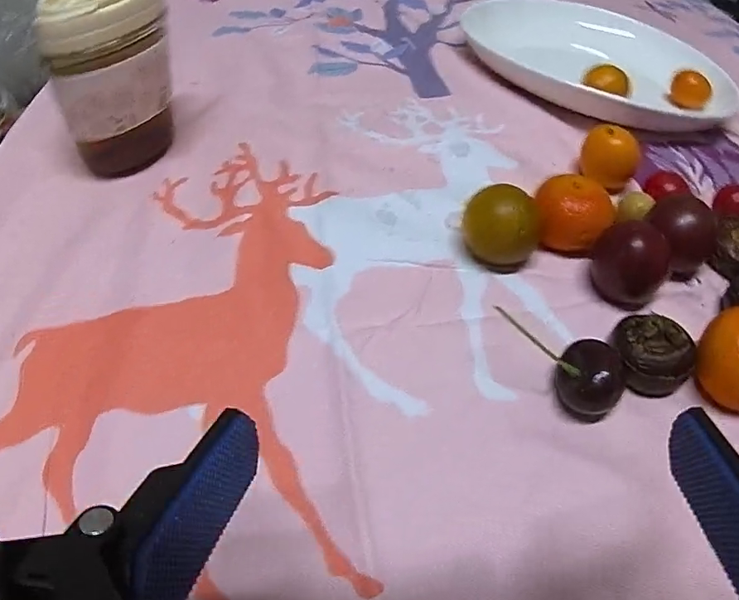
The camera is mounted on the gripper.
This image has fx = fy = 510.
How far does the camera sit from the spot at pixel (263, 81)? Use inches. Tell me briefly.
From the viewpoint of this photo, the spot at pixel (263, 81) is 14.0 in away.
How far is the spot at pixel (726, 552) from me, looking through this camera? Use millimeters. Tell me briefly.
Measured from the camera, the spot at pixel (726, 552) is 69 mm away.
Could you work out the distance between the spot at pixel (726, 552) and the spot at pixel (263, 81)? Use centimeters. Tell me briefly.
distance from the spot at pixel (726, 552) to the spot at pixel (263, 81) is roughly 38.5 cm
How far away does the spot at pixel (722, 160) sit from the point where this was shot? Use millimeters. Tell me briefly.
The estimated depth of the spot at pixel (722, 160) from the camera is 301 mm.
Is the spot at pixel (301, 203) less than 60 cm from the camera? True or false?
true
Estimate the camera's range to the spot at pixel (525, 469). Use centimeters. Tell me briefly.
The spot at pixel (525, 469) lies at roughly 16.8 cm from the camera.
